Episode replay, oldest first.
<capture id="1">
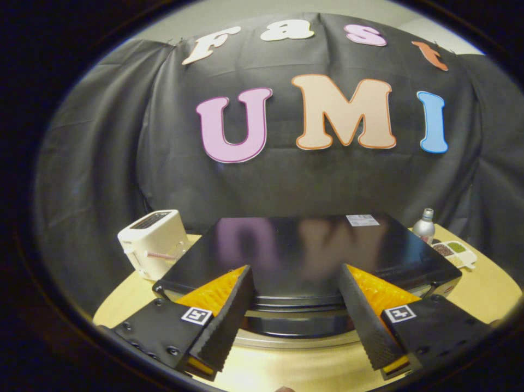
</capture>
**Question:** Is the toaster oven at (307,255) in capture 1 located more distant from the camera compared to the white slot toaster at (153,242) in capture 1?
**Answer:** no

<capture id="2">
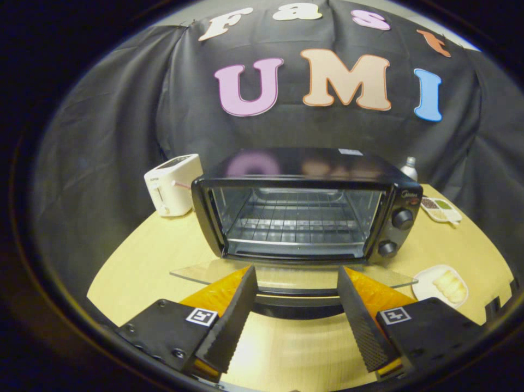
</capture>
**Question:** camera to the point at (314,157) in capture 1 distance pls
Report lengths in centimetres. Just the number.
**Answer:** 56.6

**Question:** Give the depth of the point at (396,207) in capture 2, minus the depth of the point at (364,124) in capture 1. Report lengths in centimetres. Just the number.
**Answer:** -28.3

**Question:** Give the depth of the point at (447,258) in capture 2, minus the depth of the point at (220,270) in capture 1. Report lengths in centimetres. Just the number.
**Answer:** 4.0

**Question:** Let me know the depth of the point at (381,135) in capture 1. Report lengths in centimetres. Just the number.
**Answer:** 47.9

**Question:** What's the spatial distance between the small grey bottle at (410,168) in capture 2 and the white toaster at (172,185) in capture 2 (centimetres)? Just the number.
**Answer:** 67.0

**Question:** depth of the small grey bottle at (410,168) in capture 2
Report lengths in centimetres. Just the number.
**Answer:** 36.8

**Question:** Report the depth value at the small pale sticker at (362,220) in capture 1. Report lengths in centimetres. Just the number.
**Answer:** 25.5

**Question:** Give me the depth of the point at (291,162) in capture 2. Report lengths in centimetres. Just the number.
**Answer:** 28.6

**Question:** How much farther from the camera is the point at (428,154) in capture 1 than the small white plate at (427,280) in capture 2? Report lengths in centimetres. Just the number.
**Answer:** 25.1

